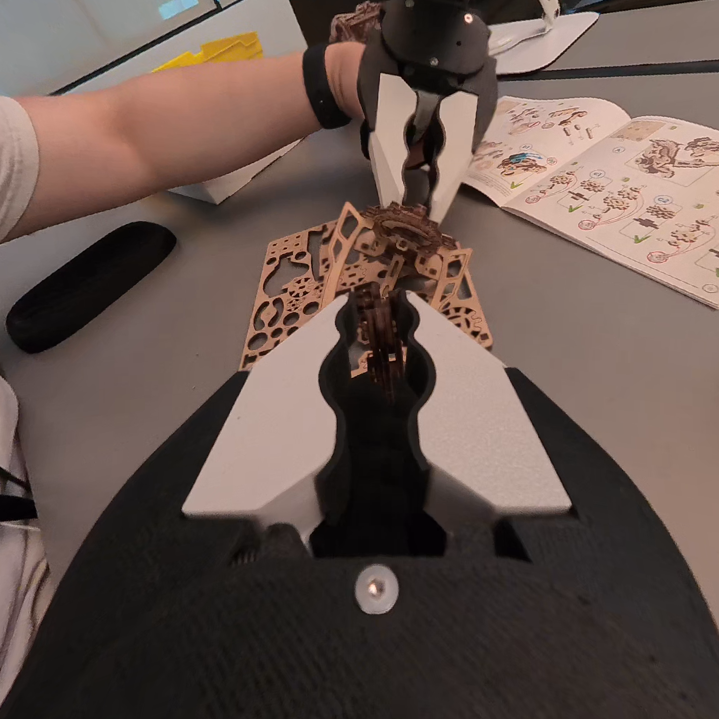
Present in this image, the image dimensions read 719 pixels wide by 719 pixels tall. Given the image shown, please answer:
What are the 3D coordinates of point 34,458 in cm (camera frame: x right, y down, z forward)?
(-23.2, 6.9, 29.5)

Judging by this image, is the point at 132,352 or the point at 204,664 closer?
the point at 204,664

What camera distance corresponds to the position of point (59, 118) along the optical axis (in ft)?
0.955

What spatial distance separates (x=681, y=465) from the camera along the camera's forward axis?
0.482 ft

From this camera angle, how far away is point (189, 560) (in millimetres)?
62

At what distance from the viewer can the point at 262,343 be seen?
0.282 m

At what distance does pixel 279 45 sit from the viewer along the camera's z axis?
2747 millimetres

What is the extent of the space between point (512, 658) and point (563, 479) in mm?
32

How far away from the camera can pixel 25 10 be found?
1.982 meters

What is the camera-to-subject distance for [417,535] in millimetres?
152

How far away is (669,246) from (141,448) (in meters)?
0.350

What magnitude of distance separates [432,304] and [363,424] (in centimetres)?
9.0

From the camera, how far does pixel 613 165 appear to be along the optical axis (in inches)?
9.86

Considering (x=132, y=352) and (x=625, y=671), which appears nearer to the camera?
(x=625, y=671)

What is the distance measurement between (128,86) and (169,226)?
0.199 m

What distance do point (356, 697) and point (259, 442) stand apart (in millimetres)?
44

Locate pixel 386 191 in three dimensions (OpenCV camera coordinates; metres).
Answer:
(0.018, -0.106, 0.226)

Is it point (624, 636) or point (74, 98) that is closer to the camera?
point (624, 636)

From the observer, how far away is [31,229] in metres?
0.337

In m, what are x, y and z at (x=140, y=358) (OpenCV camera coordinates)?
(-0.179, -0.003, 0.324)

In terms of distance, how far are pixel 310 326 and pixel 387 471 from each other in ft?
0.285
